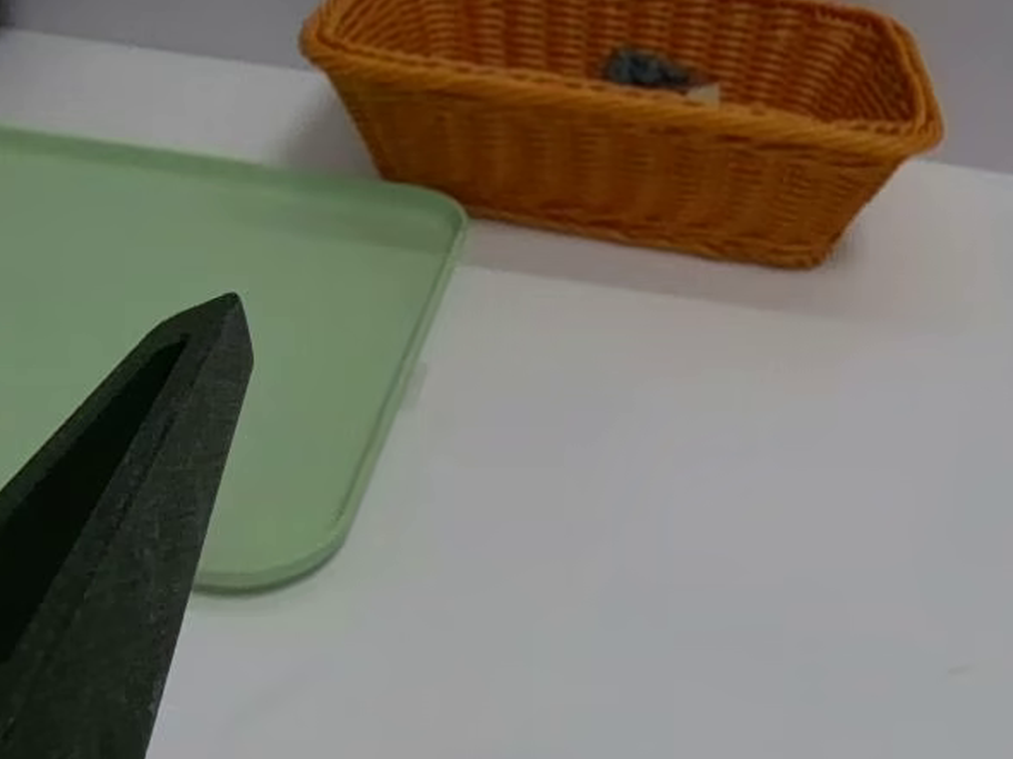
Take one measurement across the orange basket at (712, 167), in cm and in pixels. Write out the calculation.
True span: about 26.3 cm
Edge pixels: (313, 61), (920, 151)
Span in pixels = sqrt((920 - 313)^2 + (151 - 61)^2) = 614 px
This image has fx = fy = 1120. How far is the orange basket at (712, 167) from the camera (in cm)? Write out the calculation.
Depth = focal length * true span / span in pixels = 1120 * 26.3 / 614 = 48.0 cm
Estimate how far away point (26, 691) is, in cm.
7.0
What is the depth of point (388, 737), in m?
0.304
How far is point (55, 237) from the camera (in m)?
0.488
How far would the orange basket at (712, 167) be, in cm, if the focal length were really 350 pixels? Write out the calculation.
Depth = focal length * true span / span in pixels = 350 * 26.3 / 614 = 15.0 cm
